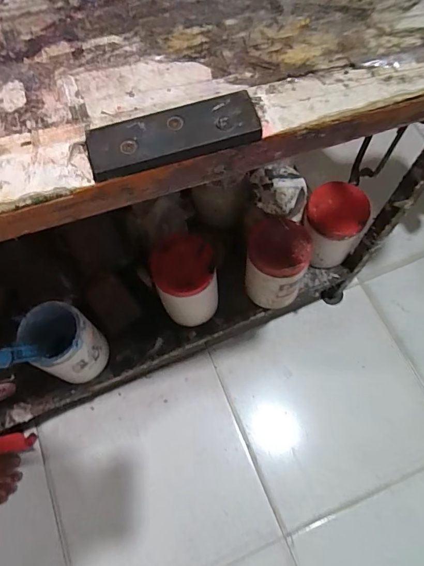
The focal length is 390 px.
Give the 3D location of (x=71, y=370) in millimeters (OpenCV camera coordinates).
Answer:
(-221, 137, 616)

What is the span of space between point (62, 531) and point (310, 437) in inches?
20.65

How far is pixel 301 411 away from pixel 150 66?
785mm

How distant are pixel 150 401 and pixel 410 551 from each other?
1.942 ft

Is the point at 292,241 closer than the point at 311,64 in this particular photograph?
No

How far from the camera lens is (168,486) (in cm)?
78.2

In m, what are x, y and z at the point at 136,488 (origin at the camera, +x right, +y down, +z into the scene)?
(-0.151, 0.409, 0.780)

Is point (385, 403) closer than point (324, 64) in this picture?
No

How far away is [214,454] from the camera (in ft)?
2.663

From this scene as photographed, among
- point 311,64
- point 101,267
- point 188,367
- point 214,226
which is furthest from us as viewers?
point 188,367

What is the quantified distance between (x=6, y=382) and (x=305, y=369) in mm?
584

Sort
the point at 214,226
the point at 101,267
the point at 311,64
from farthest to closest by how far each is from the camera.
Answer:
the point at 214,226 > the point at 101,267 > the point at 311,64

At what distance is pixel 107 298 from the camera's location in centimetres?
71.4

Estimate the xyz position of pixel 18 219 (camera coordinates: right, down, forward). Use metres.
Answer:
(-0.086, -0.028, 0.173)

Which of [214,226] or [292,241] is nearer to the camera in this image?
[292,241]

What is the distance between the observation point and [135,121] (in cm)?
17.4

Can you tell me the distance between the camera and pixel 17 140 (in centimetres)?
17.9

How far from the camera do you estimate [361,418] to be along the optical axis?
82.4 centimetres

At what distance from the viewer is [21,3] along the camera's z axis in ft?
0.693

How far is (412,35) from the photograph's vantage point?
19.2 centimetres

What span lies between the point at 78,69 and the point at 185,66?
54 millimetres

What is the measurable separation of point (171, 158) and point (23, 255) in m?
0.590

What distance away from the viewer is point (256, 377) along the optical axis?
86.5 centimetres
